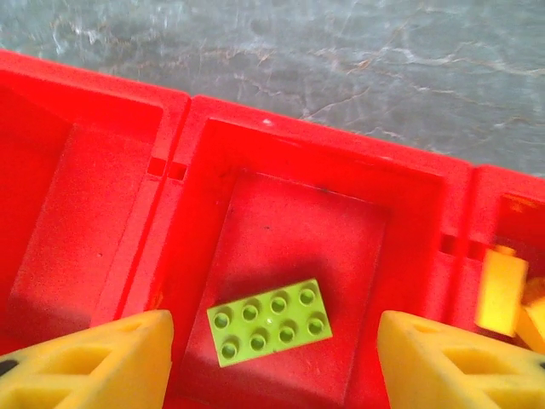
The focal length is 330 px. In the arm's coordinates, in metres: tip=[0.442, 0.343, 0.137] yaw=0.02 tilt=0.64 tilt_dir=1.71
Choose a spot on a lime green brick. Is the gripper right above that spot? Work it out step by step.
Lime green brick: at (270, 321)
Spot straight below the gripper: (290, 295)
Offset right in the picture: about -0.011 m
Offset up in the picture: about -0.015 m
Picture right, in the arm's axes = (cos(yaw), sin(yaw)) = (cos(0.02), sin(0.02)) = (1.000, 0.020)
Picture up, in the arm's axes = (-sin(yaw), cos(yaw)) = (-0.020, 1.000)
Move = offset right * picture right + offset up * picture up = -0.011 * (1.000, 0.020) + (-0.015) * (-0.020, 1.000) = (-0.011, -0.015) m
New position = tip + move = (0.442, 0.343) + (-0.011, -0.015) = (0.431, 0.328) m
Distance to move = sqrt((-0.011)^2 + (-0.015)^2) = 0.019 m
Lined up (within 0.02 m)? 0.019 < 0.02, so yes
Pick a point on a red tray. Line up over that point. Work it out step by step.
Red tray: at (179, 111)
Spot straight below the gripper: (290, 295)
Offset right in the picture: about -0.044 m
Offset up in the picture: about 0.081 m
Picture right, in the arm's axes = (cos(yaw), sin(yaw)) = (cos(0.02), sin(0.02)) = (1.000, 0.020)
Picture up, in the arm's axes = (-sin(yaw), cos(yaw)) = (-0.020, 1.000)
Move = offset right * picture right + offset up * picture up = -0.044 * (1.000, 0.020) + 0.081 * (-0.020, 1.000) = (-0.046, 0.080) m
New position = tip + move = (0.442, 0.343) + (-0.046, 0.080) = (0.396, 0.423) m
Distance to move = sqrt((-0.046)^2 + 0.080^2) = 0.092 m
Already lined up (within 0.02 m)? 0.092 >= 0.02, so no
